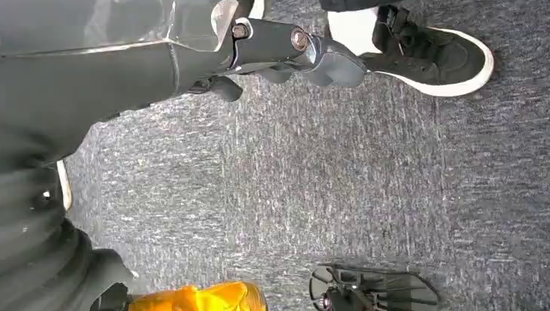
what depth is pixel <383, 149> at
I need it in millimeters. 592
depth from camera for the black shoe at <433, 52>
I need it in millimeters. 487
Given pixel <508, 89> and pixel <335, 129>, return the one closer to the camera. pixel <508, 89>
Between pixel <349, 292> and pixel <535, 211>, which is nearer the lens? pixel <535, 211>
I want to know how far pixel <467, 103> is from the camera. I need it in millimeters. 525
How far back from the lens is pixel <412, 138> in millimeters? 567
